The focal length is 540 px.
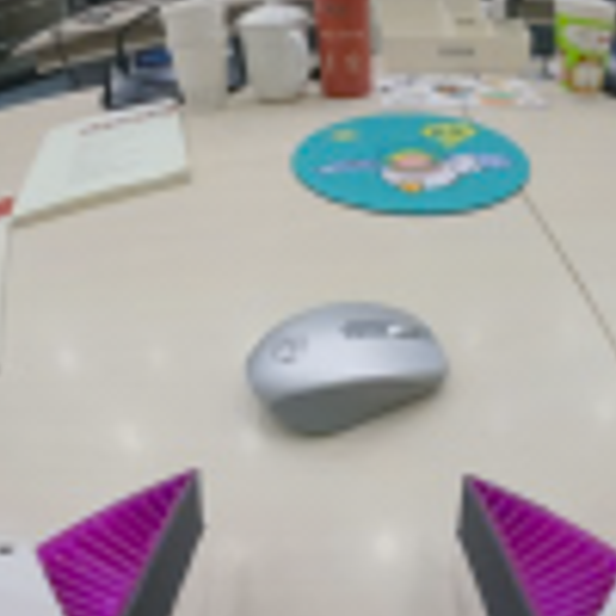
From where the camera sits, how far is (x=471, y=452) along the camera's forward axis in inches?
9.44

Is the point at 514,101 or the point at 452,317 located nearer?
the point at 452,317

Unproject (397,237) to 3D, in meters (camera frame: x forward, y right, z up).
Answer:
(0.384, 0.064, 0.051)

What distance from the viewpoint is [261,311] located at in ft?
1.09

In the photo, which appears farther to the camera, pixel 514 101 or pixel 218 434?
pixel 514 101

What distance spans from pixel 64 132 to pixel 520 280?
0.58 m

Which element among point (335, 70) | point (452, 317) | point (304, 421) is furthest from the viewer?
point (335, 70)

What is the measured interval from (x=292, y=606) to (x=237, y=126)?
0.52 metres

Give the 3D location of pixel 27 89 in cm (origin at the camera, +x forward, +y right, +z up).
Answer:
(405.5, -253.4, 190.9)

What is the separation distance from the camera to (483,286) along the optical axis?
0.33m

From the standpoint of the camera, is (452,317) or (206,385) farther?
(452,317)

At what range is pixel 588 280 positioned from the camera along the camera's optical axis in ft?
1.07

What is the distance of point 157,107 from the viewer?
2.105ft

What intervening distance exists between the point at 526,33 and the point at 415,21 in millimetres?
165

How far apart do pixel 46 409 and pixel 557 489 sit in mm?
271

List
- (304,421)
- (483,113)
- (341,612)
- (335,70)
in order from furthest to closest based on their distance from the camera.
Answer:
(335,70)
(483,113)
(304,421)
(341,612)

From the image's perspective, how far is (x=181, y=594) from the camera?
196 millimetres

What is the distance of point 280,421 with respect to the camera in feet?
0.87

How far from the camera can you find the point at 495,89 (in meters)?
0.64

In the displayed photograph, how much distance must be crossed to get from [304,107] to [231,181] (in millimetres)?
200

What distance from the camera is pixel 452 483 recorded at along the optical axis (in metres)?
0.23

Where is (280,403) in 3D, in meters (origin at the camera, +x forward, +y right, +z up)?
(0.248, -0.013, -0.044)

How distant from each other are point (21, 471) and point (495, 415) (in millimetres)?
247
